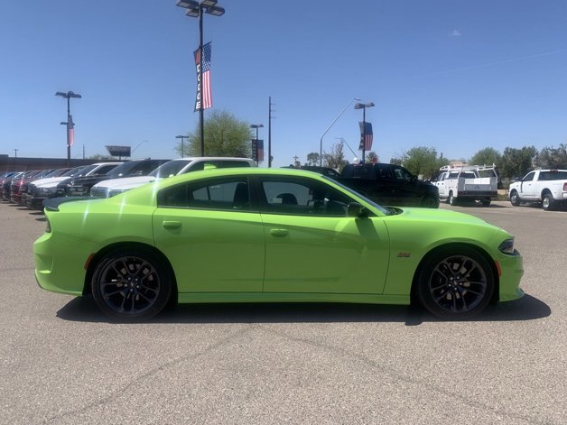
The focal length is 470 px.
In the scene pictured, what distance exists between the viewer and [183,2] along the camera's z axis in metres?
15.8

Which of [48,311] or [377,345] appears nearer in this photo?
[377,345]

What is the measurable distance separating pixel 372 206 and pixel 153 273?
7.49 ft

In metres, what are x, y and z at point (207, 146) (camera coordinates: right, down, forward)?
(-6.55, -5.66, 40.48)

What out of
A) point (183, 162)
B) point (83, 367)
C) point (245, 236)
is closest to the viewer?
point (83, 367)

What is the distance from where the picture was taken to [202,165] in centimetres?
1117

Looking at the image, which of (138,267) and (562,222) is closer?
(138,267)

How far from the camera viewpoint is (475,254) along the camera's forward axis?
4.62 m

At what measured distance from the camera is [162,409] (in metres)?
3.01

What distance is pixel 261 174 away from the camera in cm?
484

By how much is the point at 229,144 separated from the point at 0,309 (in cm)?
3695

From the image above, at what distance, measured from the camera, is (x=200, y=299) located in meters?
4.57

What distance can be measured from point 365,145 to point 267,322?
3122 cm

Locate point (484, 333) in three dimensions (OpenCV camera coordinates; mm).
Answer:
(1839, 1108, 4322)

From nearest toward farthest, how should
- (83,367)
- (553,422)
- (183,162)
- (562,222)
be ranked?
(553,422)
(83,367)
(183,162)
(562,222)

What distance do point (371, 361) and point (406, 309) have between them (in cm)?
140

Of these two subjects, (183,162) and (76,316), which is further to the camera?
(183,162)

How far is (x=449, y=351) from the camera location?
12.8 ft

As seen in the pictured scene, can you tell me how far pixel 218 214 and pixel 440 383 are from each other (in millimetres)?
2460

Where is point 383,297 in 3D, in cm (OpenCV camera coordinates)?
(98, 83, 462)

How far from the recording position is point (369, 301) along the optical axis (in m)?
4.64

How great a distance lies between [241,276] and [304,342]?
901 millimetres

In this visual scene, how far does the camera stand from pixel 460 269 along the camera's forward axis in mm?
4670
